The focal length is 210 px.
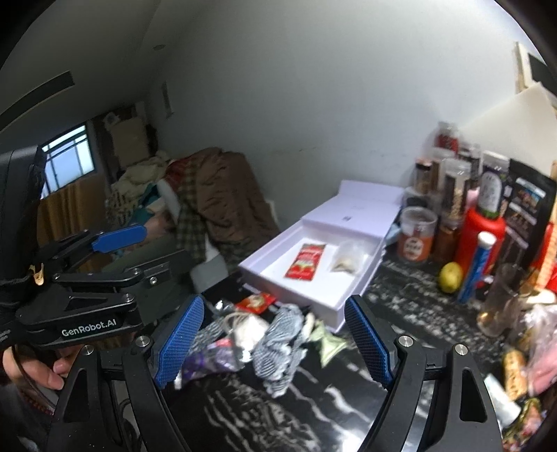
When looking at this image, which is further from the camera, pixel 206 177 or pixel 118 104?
pixel 118 104

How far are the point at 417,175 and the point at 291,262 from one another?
418mm

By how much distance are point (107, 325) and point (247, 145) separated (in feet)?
3.617

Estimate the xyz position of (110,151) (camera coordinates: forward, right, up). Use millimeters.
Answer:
(2253, -2404, 1262)

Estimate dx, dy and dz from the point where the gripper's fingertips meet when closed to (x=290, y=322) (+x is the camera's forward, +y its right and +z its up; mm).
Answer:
(155, 21, -82)

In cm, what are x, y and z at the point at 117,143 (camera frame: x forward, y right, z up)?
(216.0, -218.1, 131.3)

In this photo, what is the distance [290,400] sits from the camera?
230 millimetres

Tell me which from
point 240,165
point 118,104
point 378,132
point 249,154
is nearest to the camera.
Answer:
point 378,132

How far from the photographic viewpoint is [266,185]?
1081mm

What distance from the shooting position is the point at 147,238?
1.011 meters

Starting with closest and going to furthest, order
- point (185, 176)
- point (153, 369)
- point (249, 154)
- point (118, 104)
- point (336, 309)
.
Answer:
point (153, 369) < point (336, 309) < point (185, 176) < point (249, 154) < point (118, 104)

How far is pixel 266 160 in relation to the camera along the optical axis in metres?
0.991

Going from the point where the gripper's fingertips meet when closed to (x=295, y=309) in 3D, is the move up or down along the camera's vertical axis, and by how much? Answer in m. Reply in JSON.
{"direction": "down", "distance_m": 0.067}

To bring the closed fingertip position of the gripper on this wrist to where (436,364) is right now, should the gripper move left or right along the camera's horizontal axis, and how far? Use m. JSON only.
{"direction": "right", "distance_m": 0.063}

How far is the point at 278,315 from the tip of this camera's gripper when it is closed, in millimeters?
190

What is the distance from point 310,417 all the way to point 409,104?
721mm

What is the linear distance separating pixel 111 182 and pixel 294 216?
3.131m

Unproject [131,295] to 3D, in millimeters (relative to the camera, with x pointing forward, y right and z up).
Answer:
(86, -71, -28)

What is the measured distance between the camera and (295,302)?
354mm

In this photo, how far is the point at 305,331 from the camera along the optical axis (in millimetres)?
297

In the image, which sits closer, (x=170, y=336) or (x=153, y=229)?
(x=170, y=336)

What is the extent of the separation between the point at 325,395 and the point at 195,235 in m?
0.787

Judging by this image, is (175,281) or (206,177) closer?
(206,177)

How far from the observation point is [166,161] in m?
2.129

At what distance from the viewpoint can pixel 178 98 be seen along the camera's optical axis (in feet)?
4.647

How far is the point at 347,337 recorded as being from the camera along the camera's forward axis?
305 mm

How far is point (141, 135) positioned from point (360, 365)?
3297 millimetres
